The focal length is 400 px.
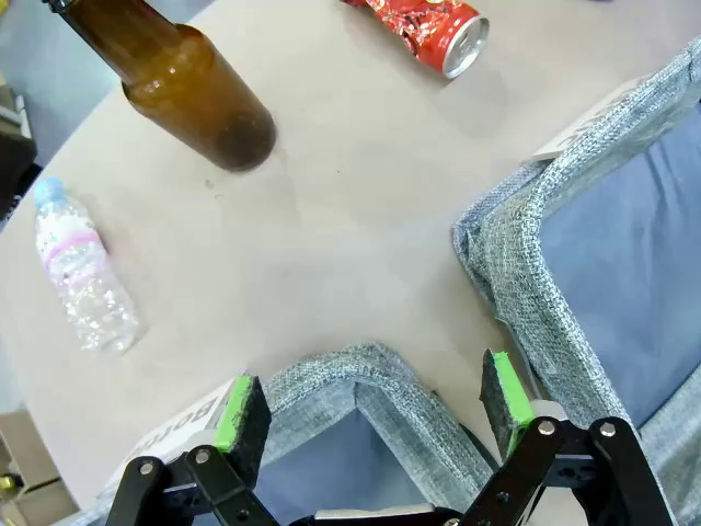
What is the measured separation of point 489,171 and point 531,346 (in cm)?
12.7

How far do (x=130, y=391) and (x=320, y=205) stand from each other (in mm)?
209

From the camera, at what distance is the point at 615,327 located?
212mm

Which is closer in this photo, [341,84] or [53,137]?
[341,84]

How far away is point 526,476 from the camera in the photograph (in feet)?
0.249

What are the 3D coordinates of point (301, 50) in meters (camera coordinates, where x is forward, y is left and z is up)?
(0.274, 0.038, 0.169)

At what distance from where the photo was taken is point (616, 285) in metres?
0.216

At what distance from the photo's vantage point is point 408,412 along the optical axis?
0.168 metres

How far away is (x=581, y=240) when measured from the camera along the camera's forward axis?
223 millimetres

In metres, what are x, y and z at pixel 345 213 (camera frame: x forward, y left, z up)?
(0.256, 0.004, 0.036)

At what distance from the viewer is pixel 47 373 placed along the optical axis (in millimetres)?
290

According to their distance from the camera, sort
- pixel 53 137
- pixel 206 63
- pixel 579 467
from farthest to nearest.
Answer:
1. pixel 53 137
2. pixel 206 63
3. pixel 579 467

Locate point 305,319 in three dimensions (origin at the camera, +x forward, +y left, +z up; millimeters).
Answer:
(254, 30, -32)

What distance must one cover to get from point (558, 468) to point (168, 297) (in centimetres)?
26.8

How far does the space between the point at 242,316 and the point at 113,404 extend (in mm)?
147

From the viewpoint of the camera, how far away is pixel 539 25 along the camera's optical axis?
0.805 feet

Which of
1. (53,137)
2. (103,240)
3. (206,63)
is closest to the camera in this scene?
(206,63)

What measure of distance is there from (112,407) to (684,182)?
1.579 feet

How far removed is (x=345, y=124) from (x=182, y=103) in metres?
0.118

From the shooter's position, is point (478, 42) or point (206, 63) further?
point (478, 42)

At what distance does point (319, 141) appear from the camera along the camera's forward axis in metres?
0.264

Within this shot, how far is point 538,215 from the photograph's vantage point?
0.397ft
